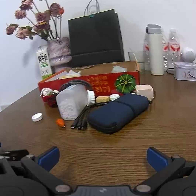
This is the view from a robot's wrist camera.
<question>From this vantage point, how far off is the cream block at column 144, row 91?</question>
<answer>322 mm</answer>
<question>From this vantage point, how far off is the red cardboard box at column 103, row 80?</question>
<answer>375 mm</answer>
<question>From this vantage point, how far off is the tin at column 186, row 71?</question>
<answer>440 mm</answer>
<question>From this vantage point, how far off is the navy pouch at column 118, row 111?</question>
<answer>247 mm</answer>
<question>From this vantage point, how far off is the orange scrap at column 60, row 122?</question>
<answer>277 mm</answer>
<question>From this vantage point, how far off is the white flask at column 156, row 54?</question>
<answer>525 mm</answer>
